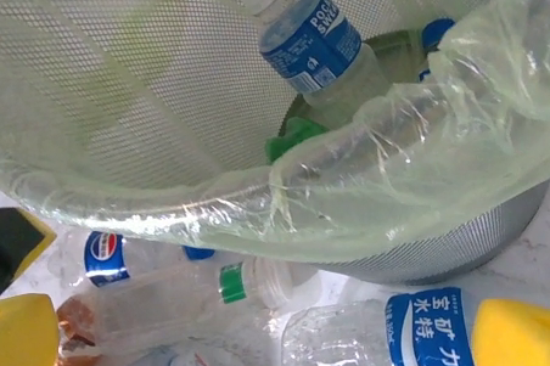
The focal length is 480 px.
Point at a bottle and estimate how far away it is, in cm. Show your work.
Pixel: (309, 43)
Edge pixels: (274, 68), (341, 13)
Apparent size = √((341 - 274)² + (68 - 13)²) = 87 px
Real size ≈ 6.1 cm
Depth = focal length × real size / apparent size = 480 × 6.1 / 87 = 33.7 cm
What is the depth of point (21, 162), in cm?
15.4
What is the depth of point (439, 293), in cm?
29.4
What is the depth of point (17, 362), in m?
0.080
